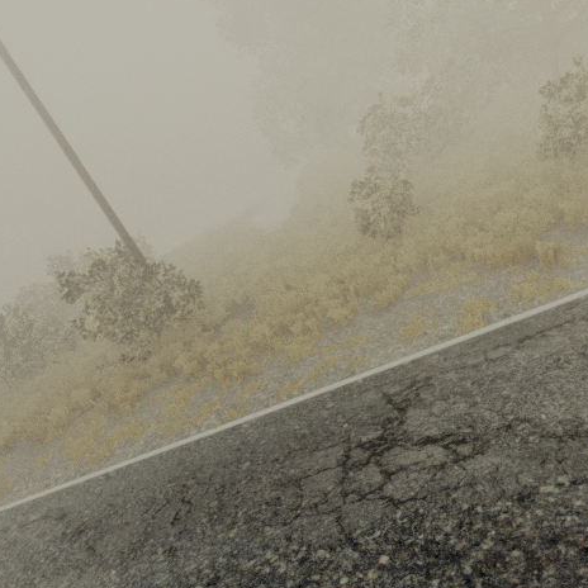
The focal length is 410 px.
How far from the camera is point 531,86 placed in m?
19.8

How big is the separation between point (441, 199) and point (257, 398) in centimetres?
829

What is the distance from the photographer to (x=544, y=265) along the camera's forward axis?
282 inches

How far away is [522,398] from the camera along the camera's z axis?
4712 millimetres

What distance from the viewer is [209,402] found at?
8.77 m

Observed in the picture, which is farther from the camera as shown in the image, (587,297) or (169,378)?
(169,378)

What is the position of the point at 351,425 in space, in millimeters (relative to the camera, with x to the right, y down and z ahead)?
(835, 1884, 5771)

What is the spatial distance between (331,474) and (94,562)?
12.0 ft

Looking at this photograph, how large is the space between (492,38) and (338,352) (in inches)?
709

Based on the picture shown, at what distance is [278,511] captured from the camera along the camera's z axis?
16.5 ft

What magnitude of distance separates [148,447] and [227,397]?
1779mm

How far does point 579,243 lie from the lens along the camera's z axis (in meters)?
7.28

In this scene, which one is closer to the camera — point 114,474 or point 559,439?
point 559,439

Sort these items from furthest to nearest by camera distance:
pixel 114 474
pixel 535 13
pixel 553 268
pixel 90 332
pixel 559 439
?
1. pixel 535 13
2. pixel 90 332
3. pixel 114 474
4. pixel 553 268
5. pixel 559 439

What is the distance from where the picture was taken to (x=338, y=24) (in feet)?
86.9

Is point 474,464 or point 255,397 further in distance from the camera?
point 255,397

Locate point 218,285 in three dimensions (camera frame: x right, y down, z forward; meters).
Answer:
(-2.85, -0.31, 15.68)

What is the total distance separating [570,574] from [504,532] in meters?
0.56

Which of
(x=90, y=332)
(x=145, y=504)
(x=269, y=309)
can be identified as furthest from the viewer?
(x=90, y=332)

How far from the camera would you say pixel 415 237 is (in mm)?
10202

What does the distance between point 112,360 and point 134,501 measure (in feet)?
27.6

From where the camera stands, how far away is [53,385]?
14.6m
